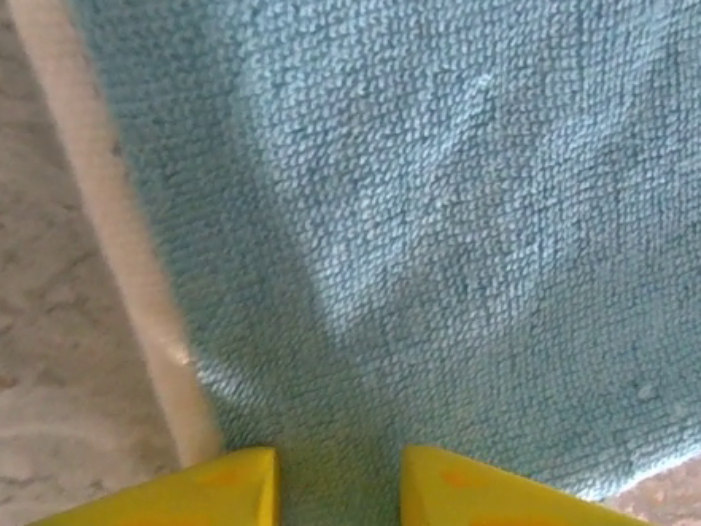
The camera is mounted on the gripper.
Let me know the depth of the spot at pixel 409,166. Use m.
approx. 0.086 m

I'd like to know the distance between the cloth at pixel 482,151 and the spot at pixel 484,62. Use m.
approx. 0.012 m

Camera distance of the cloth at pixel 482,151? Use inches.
approx. 3.5 in

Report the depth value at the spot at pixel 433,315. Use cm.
approx. 9.4 cm

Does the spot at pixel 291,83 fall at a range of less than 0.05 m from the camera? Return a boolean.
false

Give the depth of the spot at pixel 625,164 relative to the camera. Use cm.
approx. 9.5 cm

